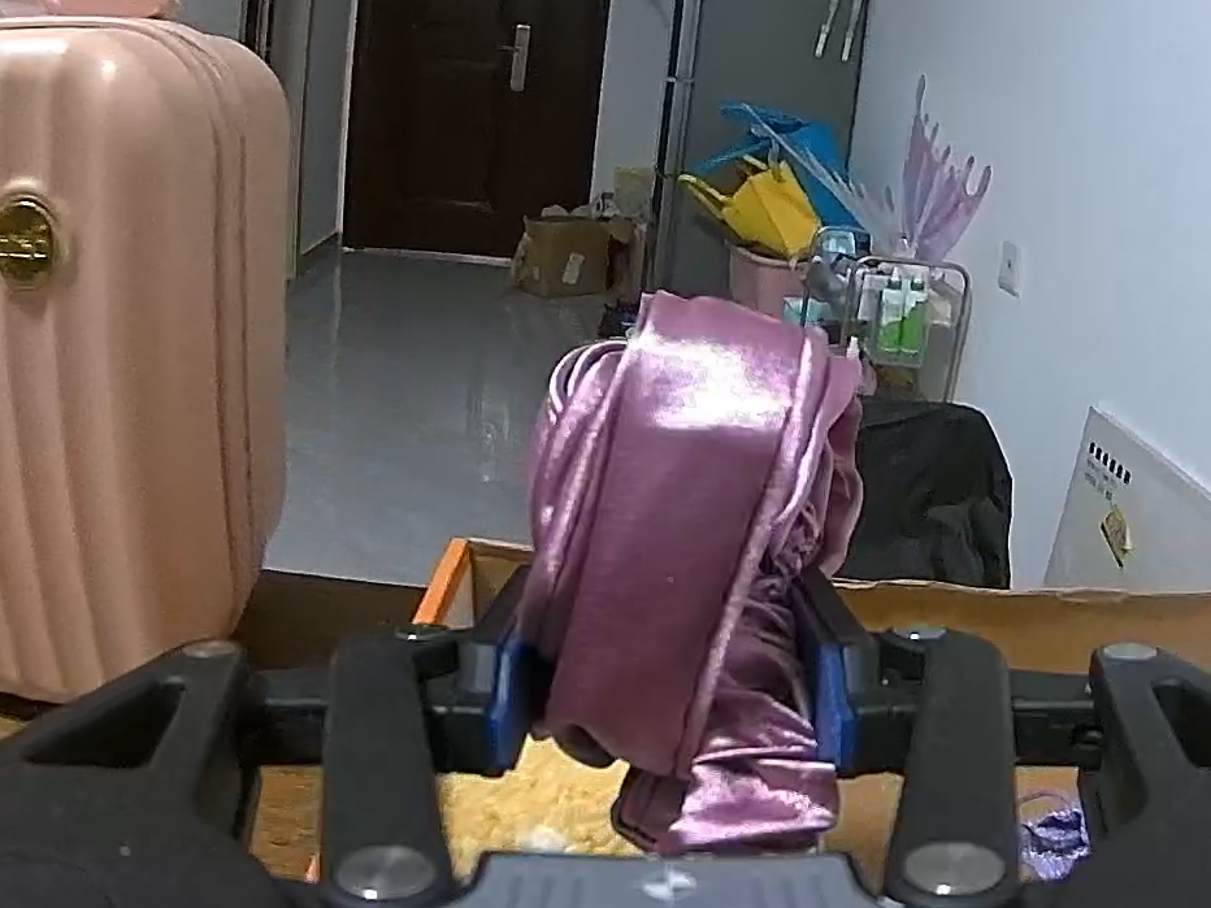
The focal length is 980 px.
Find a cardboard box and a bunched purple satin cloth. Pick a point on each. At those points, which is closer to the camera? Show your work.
Cardboard box: at (1132, 605), depth ~ 34.0 cm
Bunched purple satin cloth: at (691, 521), depth ~ 10.9 cm
Compare the depths: 10.9 < 34.0
Closer: bunched purple satin cloth
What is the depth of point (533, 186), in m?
4.580
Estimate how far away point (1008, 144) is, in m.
1.756
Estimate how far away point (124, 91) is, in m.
0.228
